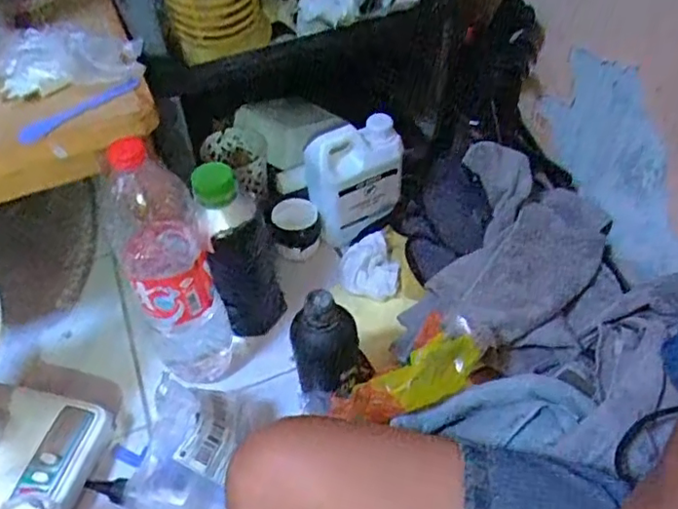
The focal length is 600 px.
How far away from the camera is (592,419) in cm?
56.1

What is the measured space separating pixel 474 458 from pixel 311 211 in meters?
0.430

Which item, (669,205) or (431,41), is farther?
(431,41)

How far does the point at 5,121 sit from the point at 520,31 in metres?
0.637

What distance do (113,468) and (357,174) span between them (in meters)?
0.447

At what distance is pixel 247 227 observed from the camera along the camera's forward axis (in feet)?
2.145

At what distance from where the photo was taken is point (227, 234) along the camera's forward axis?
2.109 feet

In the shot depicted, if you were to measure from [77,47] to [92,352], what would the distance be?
37.3cm

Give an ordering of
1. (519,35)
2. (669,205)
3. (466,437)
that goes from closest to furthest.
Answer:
1. (466,437)
2. (669,205)
3. (519,35)

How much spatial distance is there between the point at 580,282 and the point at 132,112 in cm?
55.2

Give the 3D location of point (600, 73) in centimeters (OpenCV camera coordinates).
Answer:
(31.7, -21.9, 72.4)

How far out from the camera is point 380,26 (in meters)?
0.755

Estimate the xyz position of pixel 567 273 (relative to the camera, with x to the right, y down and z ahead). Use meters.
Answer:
(0.285, 0.024, 0.744)

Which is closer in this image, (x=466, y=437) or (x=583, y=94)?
(x=466, y=437)

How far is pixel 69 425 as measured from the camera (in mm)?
638

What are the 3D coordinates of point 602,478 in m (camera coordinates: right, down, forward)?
(0.211, 0.179, 0.477)

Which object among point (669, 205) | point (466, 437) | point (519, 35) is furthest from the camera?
point (519, 35)

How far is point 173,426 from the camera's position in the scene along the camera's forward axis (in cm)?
55.5

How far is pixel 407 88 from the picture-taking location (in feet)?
3.089

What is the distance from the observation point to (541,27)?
80.7 cm

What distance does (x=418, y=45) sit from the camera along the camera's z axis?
2.835 feet

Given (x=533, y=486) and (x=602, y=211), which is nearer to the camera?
(x=533, y=486)

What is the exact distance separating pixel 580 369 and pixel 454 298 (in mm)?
154
